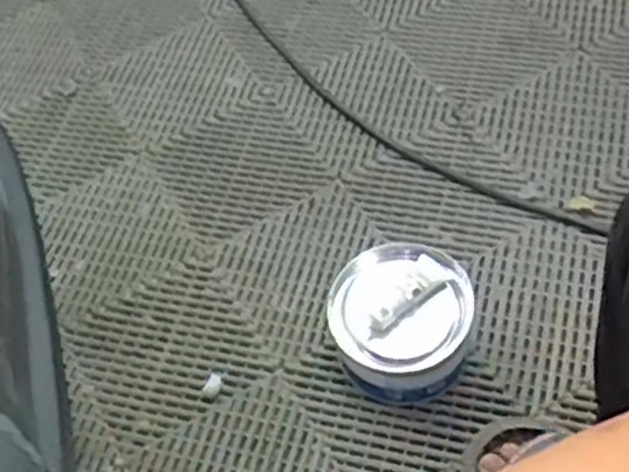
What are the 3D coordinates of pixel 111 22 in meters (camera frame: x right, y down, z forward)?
(-0.304, -0.320, 1.314)

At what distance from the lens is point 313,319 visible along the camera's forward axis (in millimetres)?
1045

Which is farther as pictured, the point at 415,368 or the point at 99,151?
the point at 99,151

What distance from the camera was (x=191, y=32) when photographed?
1.294 m

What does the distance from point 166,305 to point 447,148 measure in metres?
0.409

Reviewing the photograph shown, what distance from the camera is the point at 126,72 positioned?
126.2cm

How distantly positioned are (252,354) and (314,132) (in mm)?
322

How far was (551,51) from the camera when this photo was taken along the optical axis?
120.1 cm

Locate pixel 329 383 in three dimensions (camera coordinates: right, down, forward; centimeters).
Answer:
(1.7, 16.7, 99.5)

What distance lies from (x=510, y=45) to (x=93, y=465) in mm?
766

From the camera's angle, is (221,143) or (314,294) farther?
(221,143)

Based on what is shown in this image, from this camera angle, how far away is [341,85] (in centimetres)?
121.9

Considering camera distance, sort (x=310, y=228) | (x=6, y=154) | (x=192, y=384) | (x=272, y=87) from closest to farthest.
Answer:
(x=6, y=154), (x=192, y=384), (x=310, y=228), (x=272, y=87)

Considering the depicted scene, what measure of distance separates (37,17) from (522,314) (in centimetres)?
84.5

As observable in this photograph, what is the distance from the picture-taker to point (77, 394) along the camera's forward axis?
1.017m

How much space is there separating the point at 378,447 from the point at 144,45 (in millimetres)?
688

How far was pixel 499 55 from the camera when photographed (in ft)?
3.943

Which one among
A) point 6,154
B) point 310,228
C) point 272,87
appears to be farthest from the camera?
point 272,87

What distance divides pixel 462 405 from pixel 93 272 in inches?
19.18

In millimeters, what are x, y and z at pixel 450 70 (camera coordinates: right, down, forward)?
(185, -225, 1198)

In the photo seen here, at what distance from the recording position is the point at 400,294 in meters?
0.916

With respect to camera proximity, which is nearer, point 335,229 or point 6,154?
point 6,154

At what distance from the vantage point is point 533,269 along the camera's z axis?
3.395 feet
